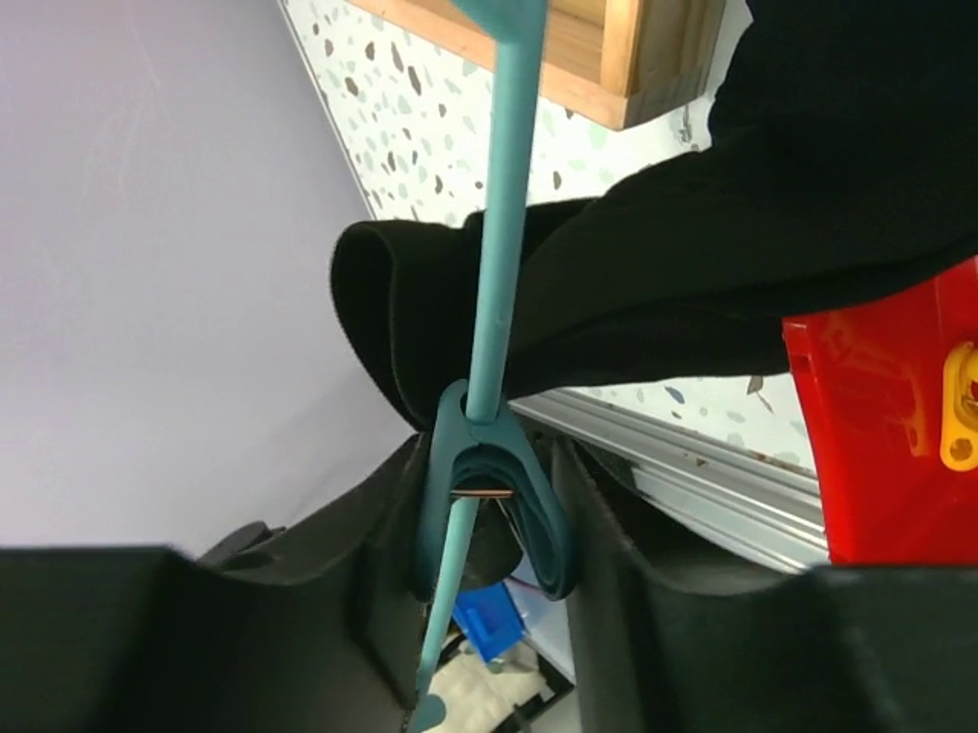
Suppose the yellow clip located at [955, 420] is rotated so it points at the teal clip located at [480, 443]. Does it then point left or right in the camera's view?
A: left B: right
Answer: A
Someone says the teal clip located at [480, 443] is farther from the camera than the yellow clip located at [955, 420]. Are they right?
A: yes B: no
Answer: B
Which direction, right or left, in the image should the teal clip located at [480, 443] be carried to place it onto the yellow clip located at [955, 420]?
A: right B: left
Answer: A
